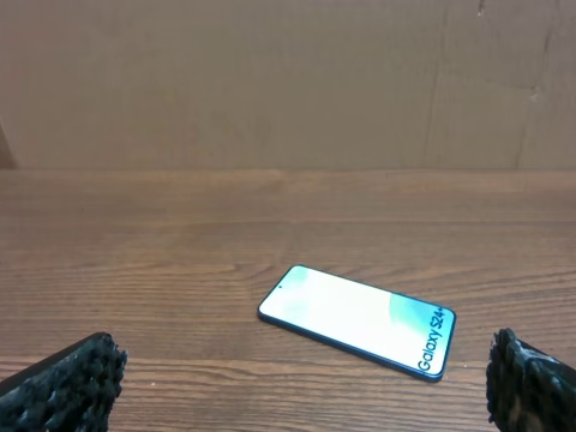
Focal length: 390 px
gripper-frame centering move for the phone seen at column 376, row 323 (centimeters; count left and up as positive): (-5, -15)
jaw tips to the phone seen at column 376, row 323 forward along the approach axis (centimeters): 18
